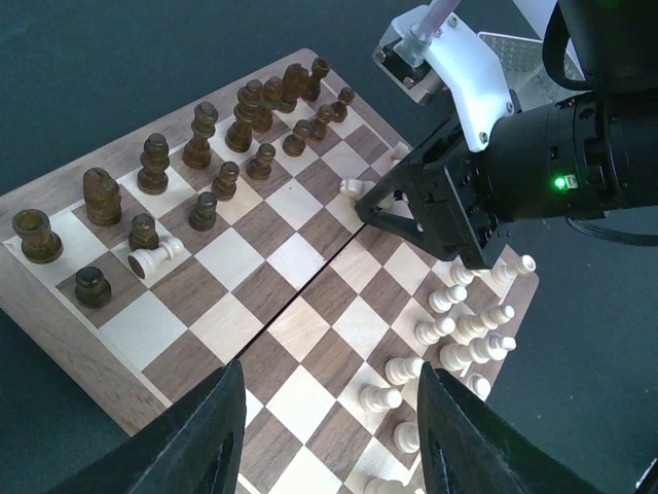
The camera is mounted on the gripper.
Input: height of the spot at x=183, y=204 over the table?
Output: 2.4 cm.
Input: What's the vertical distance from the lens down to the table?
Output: 24.9 cm.
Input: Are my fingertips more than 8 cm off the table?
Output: Yes.
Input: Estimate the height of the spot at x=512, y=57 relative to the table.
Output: 2.6 cm.
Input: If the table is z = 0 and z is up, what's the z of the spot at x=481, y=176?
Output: 12.4 cm.
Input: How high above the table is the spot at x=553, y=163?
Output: 15.6 cm.
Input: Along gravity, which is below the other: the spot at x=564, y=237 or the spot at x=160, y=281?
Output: The spot at x=564, y=237.
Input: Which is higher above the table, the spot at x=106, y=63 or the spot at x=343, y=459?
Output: The spot at x=343, y=459.
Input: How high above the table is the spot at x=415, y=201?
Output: 9.3 cm.
